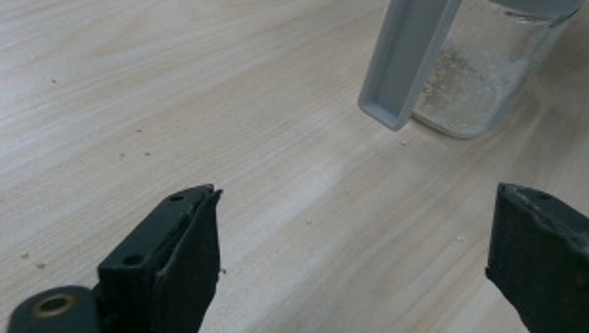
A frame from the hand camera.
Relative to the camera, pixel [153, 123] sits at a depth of 18.4 centimeters.
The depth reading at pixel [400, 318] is 13.8 centimeters.
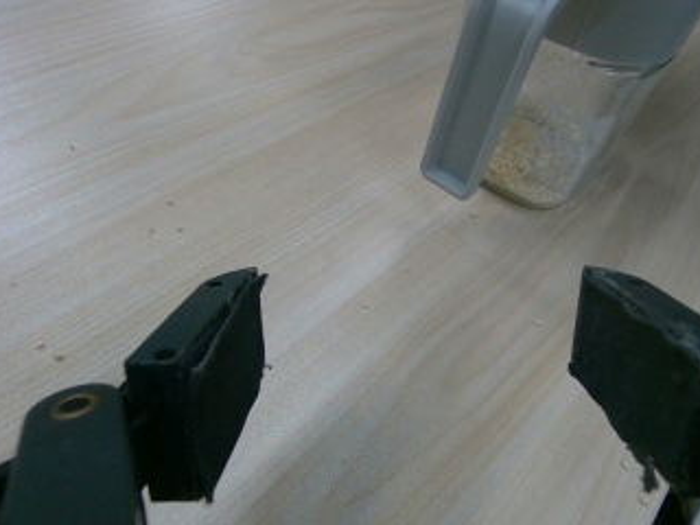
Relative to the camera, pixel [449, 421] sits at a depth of 13.8 centimeters.
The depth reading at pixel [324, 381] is 14.2 centimeters.
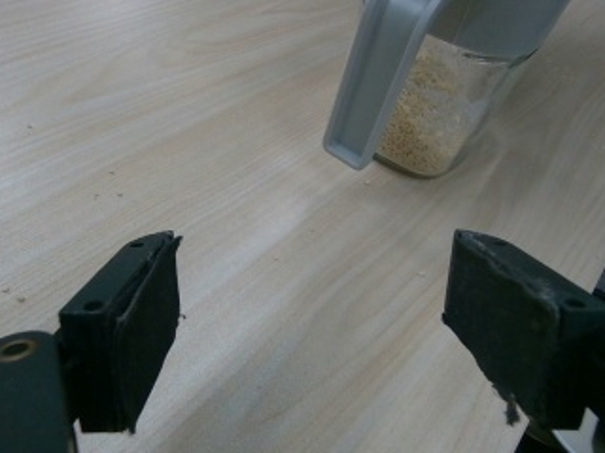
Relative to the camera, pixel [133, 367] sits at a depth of 6.8 centimeters.
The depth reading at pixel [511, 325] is 7.9 centimeters.
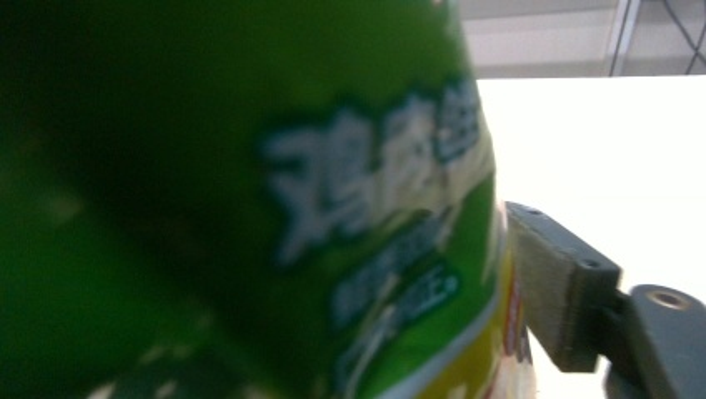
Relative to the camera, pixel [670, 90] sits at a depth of 31.7 centimeters.
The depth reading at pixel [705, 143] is 24.3 centimeters.
